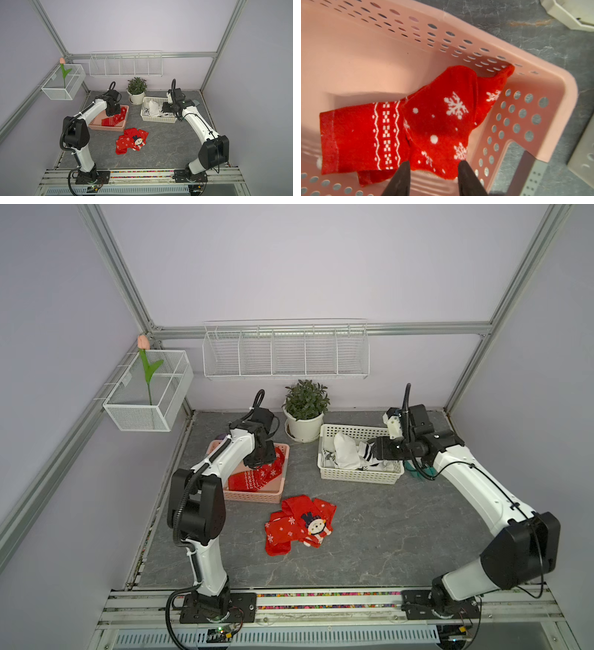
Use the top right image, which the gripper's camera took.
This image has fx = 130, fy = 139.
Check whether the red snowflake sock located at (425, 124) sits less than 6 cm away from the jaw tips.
yes

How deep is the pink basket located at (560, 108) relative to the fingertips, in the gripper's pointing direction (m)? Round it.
0.02 m

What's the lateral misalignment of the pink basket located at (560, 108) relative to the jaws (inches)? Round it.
right: 4 in

